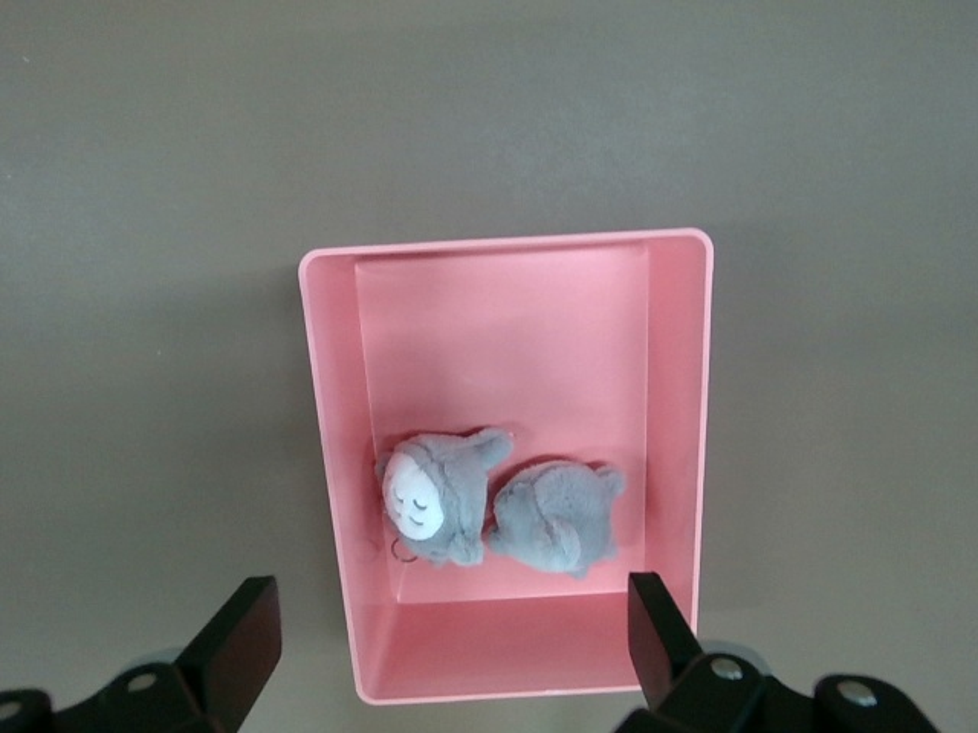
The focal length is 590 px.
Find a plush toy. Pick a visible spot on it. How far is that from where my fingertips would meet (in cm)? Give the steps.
Where the fingertips would meet: at (453, 584), depth: about 16.4 cm
Plush toy: at (555, 504), depth: about 41.5 cm
Ahead = object depth - fingertip depth = 41.5 - 16.4 = 25.1 cm
Right of the fingertips: about 5.5 cm
Down from the fingertips: about 3.6 cm
Total distance = sqrt(ahead^2 + right^2 + down^2) = sqrt(25.1^2 + 5.5^2 + 3.6^2) = 25.9 cm
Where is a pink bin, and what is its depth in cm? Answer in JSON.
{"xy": [569, 342], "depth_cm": 45.5}
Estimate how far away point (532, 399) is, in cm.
46.6
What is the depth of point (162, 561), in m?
0.50
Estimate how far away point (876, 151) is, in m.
0.42
